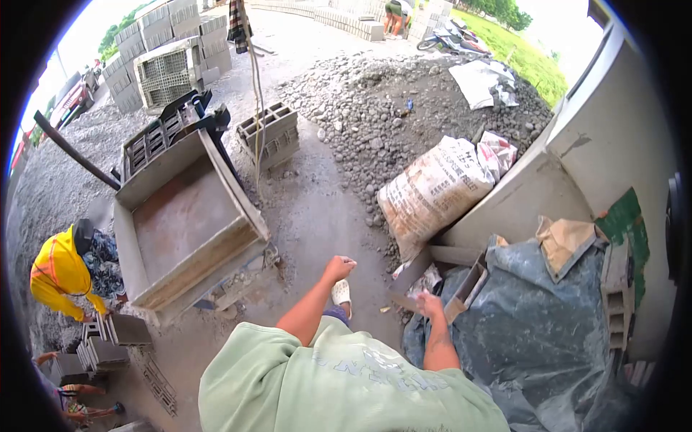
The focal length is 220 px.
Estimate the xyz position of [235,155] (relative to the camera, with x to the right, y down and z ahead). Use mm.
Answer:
(-959, -536, 1716)

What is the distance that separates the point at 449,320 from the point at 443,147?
97.6 cm

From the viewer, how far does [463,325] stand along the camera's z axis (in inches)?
37.47

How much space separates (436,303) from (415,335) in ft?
2.697

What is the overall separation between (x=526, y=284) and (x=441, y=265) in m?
0.841

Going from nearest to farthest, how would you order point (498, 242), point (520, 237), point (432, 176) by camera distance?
point (520, 237) → point (498, 242) → point (432, 176)

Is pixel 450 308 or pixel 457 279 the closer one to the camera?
pixel 450 308

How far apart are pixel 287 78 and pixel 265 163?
67.51 inches

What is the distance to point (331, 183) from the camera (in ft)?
5.544

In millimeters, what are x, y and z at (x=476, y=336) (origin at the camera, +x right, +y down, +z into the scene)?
(667, 604, 860)

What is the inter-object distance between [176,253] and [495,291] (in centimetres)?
128.3

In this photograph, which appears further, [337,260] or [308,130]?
[308,130]

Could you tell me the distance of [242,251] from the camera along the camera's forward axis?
1.900 ft

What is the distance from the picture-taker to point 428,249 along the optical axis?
4.641 feet

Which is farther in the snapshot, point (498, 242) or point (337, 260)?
point (498, 242)

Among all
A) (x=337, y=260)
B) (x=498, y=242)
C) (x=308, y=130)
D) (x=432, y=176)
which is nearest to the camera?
(x=337, y=260)

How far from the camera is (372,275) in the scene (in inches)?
54.96

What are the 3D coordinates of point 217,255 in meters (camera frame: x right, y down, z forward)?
(-0.344, 0.101, 0.513)

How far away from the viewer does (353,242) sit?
1.502 meters

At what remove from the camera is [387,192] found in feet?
4.469

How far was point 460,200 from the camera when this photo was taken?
44.21 inches

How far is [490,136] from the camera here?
1.256 m

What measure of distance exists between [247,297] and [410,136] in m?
1.674
